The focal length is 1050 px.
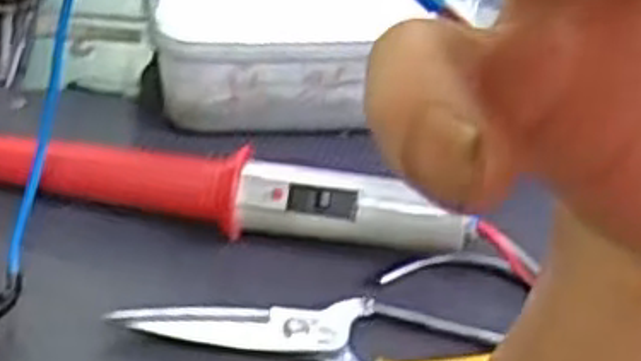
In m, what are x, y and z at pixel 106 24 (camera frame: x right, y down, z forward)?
(-0.124, -0.090, 0.600)

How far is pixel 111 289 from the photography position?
485 mm

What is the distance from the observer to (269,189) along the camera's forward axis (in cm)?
47.3

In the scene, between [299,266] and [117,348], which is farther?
[299,266]

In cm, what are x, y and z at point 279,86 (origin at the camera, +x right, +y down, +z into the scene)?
(-2.0, -4.6, 51.3)

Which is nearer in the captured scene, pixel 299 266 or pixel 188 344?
pixel 188 344

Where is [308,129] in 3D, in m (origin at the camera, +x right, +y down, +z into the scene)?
(-0.006, -0.027, 0.544)

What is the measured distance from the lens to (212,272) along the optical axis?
0.501 metres

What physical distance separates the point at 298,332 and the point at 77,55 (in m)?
0.218

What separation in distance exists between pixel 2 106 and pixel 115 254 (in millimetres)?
115

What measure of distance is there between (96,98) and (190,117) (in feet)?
0.199

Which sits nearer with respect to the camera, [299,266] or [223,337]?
[223,337]

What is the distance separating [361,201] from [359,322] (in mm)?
54

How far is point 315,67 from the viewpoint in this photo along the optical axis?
503 mm

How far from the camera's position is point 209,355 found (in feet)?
1.491

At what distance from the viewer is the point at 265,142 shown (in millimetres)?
549

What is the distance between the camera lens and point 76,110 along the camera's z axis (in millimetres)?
545

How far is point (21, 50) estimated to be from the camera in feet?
1.901

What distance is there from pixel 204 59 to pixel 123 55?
0.112 metres

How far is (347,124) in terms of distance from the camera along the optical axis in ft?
1.788

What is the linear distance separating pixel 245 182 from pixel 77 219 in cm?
8.5
